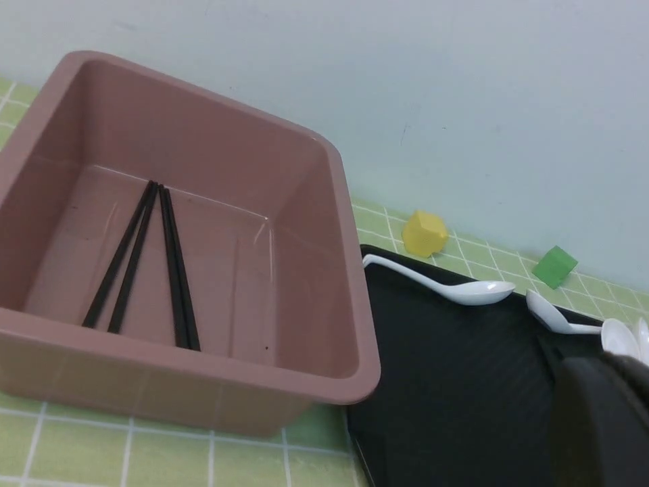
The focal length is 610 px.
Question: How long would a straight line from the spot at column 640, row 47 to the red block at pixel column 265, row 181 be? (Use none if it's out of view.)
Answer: none

Question: What's the depth to the spot at column 23, row 274?
Answer: 390mm

Question: Say the depth of the spot at column 65, row 268.
Answer: 434mm

Question: Locate the black tray and estimate the distance from the camera (millimetres). (Use none if it's out of view.)
Answer: column 451, row 391, 500mm

